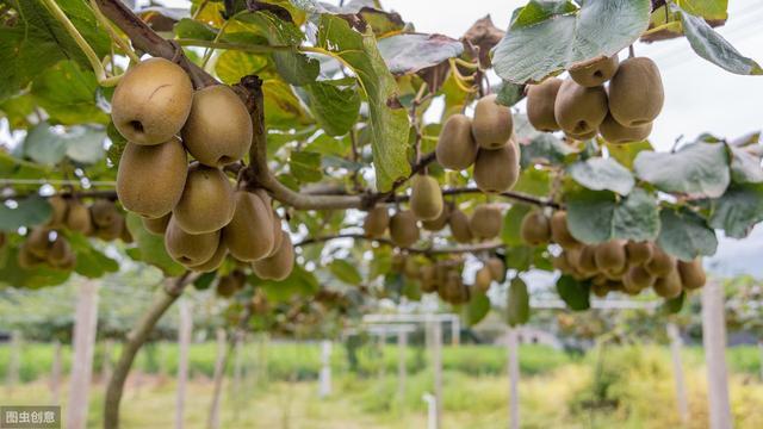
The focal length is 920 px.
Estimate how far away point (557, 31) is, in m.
0.646
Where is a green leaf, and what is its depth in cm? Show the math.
Position in the image: (376, 95)
Endpoints: (341, 18), (404, 176)
Span in the image = √((404 − 341)² + (176 − 18)²) = 170 px
Real span ≈ 12.4 cm
Distance = focal length × real span / span in the image = 920 × 12.4 / 170 = 67.1 cm
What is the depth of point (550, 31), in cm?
65.0
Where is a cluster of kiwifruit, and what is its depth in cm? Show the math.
Position in the image: (199, 182)
Endpoints: (132, 68), (264, 278)
Span in the image = √((264 − 132)² + (278 − 68)²) = 248 px
Real span ≈ 16.5 cm
Distance = focal length × real span / span in the image = 920 × 16.5 / 248 = 61.2 cm
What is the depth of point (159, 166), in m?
0.604
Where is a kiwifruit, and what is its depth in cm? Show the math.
Position in the image: (152, 101)
Endpoints: (128, 140), (177, 64)
Span in the image = √((177 − 128)² + (140 − 64)²) = 90 px
Real span ≈ 5.7 cm
Distance = focal length × real span / span in the image = 920 × 5.7 / 90 = 58.3 cm
